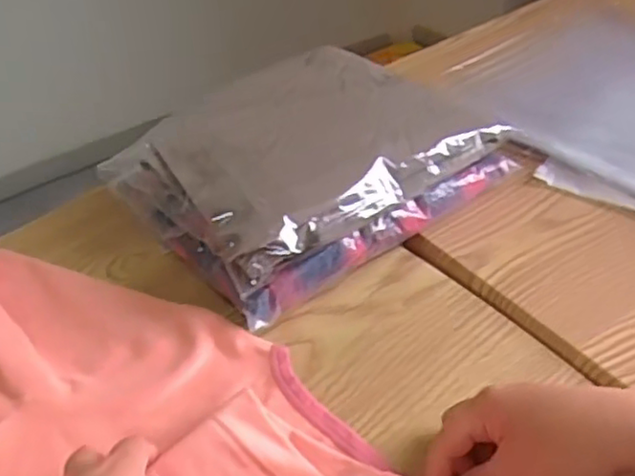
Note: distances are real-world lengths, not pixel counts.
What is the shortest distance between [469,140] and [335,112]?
11.7 centimetres

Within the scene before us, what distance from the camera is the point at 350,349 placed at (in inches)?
19.20

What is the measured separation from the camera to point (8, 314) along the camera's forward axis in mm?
533

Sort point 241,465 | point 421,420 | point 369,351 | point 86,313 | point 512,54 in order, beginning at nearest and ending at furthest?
1. point 241,465
2. point 421,420
3. point 369,351
4. point 86,313
5. point 512,54

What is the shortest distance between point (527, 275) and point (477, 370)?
9.7 centimetres

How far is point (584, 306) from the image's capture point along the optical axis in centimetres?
49.6

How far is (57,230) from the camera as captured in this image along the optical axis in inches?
25.07

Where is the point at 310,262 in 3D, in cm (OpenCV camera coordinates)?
(-0.5, 1.8, 50.1)

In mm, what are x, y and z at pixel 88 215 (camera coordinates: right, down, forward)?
(-221, -22, 642)

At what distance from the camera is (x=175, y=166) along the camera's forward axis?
0.553 m

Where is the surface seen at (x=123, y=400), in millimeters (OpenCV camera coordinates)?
(-135, 113, 465)

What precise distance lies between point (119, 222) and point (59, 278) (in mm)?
80

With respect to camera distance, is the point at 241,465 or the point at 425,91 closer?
the point at 241,465

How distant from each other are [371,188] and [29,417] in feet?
0.960

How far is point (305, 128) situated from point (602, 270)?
26.6 cm

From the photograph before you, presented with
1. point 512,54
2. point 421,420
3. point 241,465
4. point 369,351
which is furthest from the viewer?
point 512,54

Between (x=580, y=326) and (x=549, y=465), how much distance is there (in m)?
0.178

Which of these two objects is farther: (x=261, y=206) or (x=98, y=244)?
(x=98, y=244)

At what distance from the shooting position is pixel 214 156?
0.545m

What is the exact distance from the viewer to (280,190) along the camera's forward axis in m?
0.505

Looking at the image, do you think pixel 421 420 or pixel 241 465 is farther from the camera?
pixel 421 420

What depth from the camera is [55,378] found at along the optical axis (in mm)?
481

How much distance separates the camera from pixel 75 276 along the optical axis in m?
0.576
